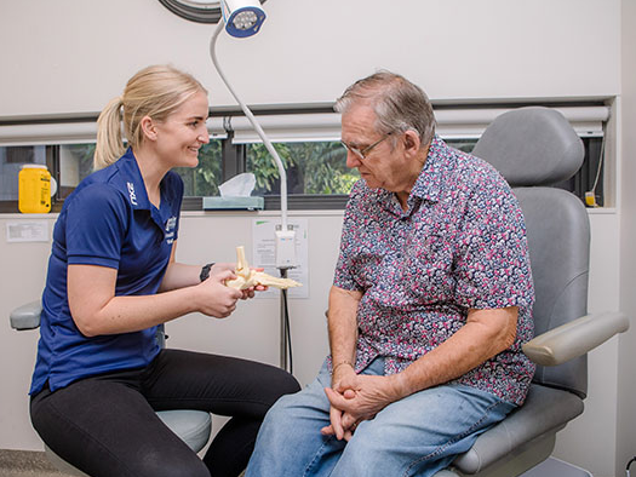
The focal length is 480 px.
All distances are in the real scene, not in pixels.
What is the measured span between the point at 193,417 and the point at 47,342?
1.22 ft

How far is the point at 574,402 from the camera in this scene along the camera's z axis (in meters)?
1.04

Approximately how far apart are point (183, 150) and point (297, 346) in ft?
2.93

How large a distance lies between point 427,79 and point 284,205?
0.68 metres

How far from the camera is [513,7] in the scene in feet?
5.39

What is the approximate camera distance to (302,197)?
190cm

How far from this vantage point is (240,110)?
1809 millimetres

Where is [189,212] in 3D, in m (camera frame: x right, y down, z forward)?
(-0.47, -0.10, 1.77)

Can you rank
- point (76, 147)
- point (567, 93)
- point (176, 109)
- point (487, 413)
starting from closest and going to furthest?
point (487, 413)
point (176, 109)
point (567, 93)
point (76, 147)

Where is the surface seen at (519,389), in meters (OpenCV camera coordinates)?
(0.41, 0.31, 1.00)

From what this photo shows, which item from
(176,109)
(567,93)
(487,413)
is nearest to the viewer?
(487,413)

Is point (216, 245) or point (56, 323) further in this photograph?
point (216, 245)

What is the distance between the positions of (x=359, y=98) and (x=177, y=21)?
1.08 meters

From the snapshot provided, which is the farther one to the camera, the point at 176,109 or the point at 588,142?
the point at 588,142

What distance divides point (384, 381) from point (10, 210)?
6.02ft

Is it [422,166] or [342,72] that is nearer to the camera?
[422,166]

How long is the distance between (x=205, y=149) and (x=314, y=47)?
0.59 meters

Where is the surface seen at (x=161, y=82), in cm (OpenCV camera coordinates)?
(-37, -36, 112)

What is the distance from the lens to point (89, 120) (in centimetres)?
190

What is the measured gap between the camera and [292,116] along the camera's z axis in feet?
5.71

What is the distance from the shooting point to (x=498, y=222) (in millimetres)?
957

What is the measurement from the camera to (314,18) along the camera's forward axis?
1717 millimetres

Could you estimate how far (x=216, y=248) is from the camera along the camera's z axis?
178cm
